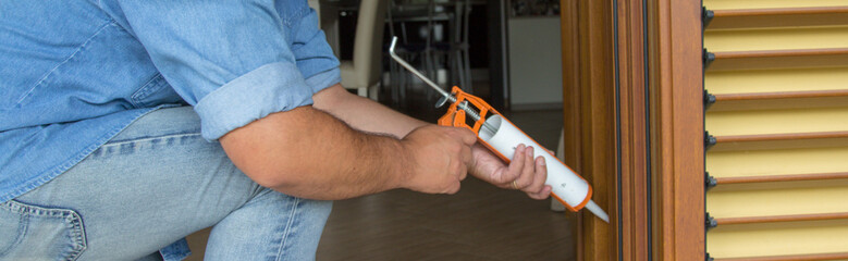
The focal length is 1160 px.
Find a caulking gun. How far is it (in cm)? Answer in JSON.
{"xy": [508, 141], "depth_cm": 185.3}
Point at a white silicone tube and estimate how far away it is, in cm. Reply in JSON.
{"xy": [555, 166], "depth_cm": 190.2}
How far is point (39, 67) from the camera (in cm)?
153.9
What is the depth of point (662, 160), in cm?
165.3
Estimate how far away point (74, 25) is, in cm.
153.6
